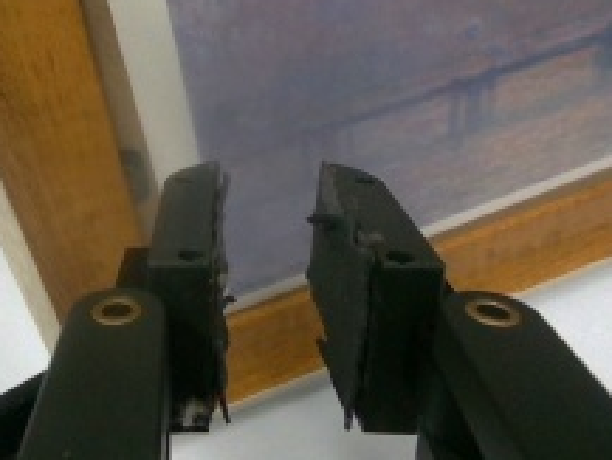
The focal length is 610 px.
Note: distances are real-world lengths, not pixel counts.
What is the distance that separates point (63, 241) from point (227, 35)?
0.159 ft

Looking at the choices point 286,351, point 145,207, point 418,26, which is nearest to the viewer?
point 145,207

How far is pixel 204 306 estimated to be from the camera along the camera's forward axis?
0.077 m

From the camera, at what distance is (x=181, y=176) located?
0.342 feet

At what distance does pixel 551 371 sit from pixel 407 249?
0.023 meters

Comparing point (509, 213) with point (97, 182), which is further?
point (509, 213)

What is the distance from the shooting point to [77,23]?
0.321 ft

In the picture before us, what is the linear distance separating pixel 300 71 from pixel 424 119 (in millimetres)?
51

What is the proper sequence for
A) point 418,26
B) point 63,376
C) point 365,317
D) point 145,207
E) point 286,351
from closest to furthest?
point 63,376 → point 365,317 → point 145,207 → point 418,26 → point 286,351

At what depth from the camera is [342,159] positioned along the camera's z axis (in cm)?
14.3

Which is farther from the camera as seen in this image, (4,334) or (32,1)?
(4,334)

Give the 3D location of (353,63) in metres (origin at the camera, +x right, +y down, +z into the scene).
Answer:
(0.009, -0.034, 0.126)

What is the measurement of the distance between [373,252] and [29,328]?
14.2cm

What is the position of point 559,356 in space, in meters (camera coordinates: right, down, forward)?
(0.026, 0.013, 0.070)

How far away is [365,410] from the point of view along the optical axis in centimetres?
8.6

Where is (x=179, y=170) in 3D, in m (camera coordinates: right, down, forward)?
(-0.023, -0.011, 0.110)

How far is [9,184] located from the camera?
0.092 metres

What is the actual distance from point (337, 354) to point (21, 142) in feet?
0.208

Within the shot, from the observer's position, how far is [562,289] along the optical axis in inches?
8.57

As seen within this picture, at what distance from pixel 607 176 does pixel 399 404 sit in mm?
146

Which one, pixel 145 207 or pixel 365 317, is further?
pixel 145 207

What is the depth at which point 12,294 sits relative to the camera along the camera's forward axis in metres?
0.188

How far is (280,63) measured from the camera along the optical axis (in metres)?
0.110
